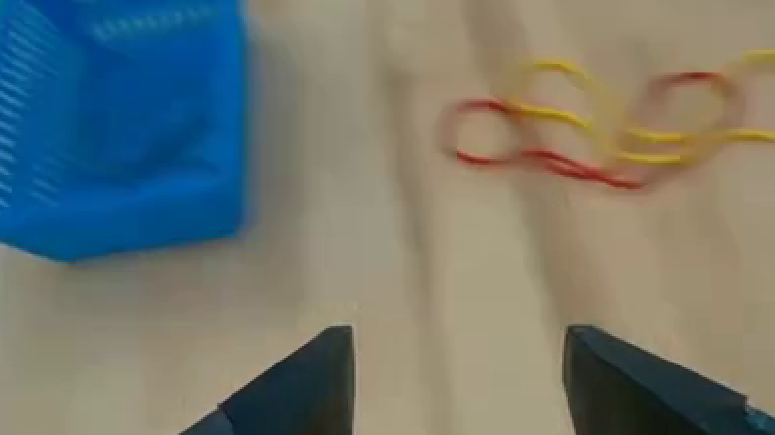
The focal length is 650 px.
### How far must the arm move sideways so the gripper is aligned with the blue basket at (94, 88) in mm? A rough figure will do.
Left: 165 millimeters.

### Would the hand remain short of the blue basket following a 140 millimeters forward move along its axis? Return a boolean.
True

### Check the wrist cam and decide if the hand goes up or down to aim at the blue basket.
Up.

